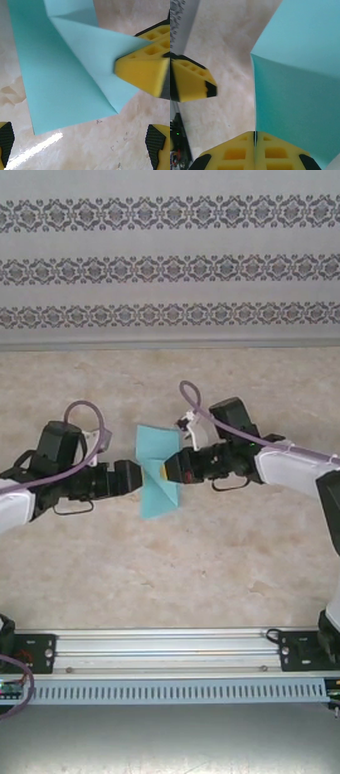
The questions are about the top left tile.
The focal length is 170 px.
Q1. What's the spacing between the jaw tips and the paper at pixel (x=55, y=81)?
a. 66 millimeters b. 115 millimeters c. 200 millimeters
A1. b

